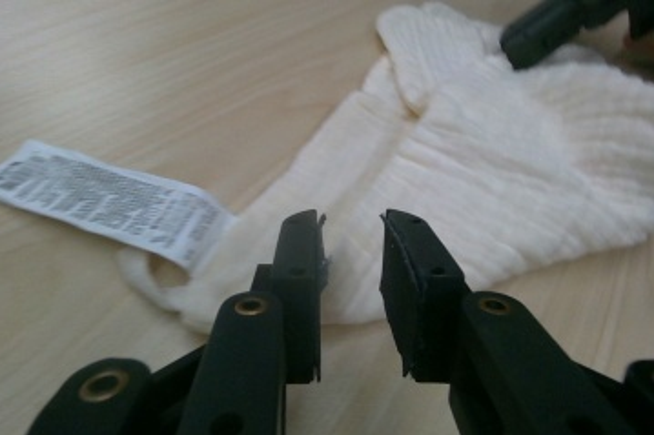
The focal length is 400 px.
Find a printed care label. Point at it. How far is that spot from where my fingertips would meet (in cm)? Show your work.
Where the fingertips would meet: at (347, 244), depth: about 11.4 cm
Printed care label: at (144, 210), depth: about 14.9 cm
Forward = object depth - fingertip depth = 14.9 - 11.4 = 3.5 cm
Right of the fingertips: about -7.3 cm
Down from the fingertips: about -1.1 cm
Straight-line distance = sqrt(forward^2 + right^2 + down^2) = sqrt(3.5^2 + (-7.3)^2 + (-1.1)^2) = 8.2 cm
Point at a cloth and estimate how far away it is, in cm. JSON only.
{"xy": [540, 159], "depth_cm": 17.8}
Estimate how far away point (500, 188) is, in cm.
16.5
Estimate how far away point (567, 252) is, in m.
0.160
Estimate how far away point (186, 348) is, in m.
0.123
